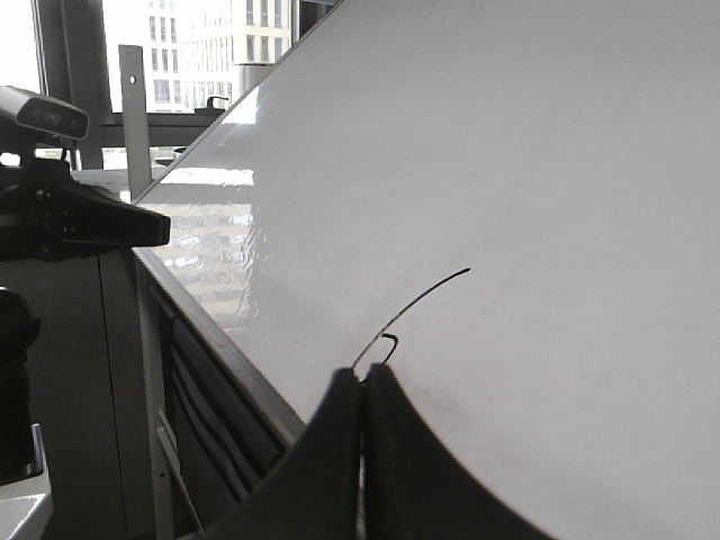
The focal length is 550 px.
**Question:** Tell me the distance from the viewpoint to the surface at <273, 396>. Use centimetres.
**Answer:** 43 centimetres

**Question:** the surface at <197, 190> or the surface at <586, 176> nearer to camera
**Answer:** The surface at <586, 176>

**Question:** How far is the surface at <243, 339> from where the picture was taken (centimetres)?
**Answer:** 51 centimetres

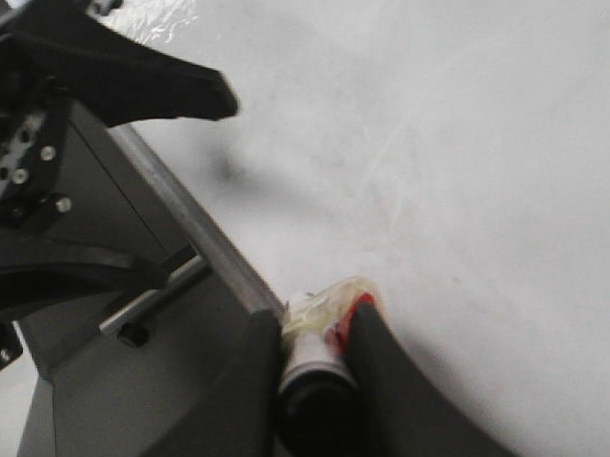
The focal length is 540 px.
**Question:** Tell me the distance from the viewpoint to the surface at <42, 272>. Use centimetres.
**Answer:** 20 centimetres

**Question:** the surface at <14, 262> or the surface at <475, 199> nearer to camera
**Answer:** The surface at <14, 262>

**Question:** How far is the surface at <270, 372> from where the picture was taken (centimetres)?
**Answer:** 9 centimetres

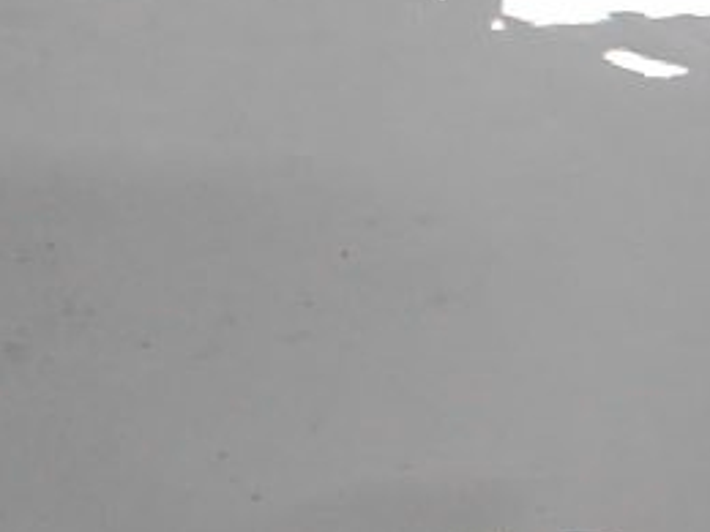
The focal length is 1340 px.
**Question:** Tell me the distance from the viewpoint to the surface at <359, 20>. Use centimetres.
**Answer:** 17 centimetres

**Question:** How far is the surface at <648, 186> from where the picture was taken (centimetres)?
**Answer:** 17 centimetres

